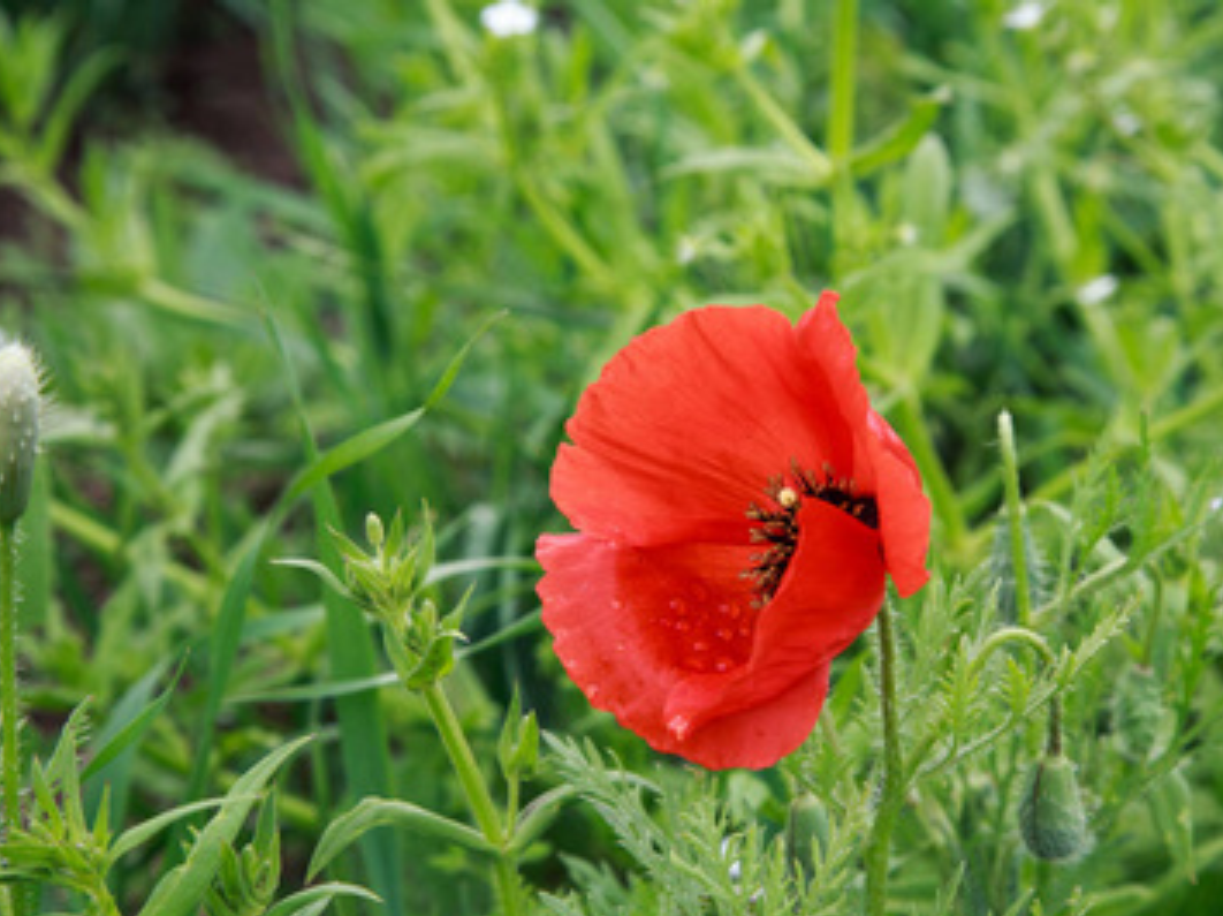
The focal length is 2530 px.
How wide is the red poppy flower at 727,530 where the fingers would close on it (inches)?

2.0 inches

